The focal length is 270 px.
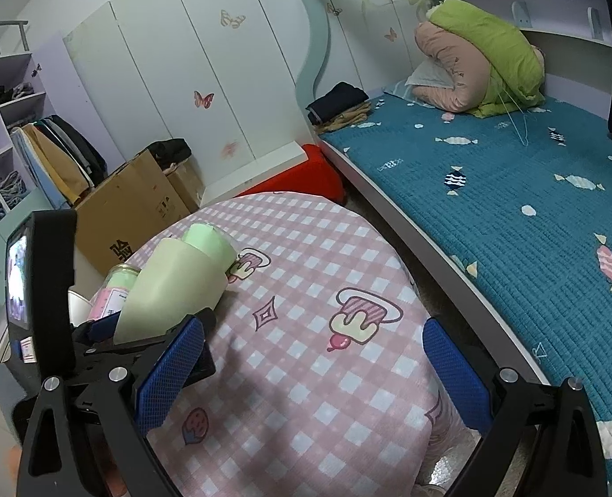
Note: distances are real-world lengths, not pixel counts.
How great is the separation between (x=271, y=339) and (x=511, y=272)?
48.0 centimetres

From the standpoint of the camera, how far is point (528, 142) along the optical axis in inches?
26.50

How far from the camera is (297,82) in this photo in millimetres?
1389

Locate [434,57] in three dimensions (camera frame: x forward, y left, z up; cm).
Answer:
(99.5, -63.1, 93.7)

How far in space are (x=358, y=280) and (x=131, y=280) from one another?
0.25 metres

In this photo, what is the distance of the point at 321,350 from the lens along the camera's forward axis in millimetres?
180

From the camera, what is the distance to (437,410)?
121 millimetres

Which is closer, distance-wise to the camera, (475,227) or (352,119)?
(475,227)

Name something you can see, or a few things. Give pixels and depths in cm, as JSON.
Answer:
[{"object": "cup", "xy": [177, 280], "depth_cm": 20.8}, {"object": "blue cover", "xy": [533, 218], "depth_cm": 47.6}]

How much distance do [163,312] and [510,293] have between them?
0.53 m

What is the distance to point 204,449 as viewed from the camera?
0.483 ft

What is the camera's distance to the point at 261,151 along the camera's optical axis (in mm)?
1607

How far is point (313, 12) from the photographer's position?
1136mm

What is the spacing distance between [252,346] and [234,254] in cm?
11.1

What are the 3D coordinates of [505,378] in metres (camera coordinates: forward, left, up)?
(0.061, -0.061, -0.041)

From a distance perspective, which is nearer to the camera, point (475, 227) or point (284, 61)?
point (475, 227)

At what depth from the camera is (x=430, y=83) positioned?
3.594 ft

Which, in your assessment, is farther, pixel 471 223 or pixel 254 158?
pixel 254 158
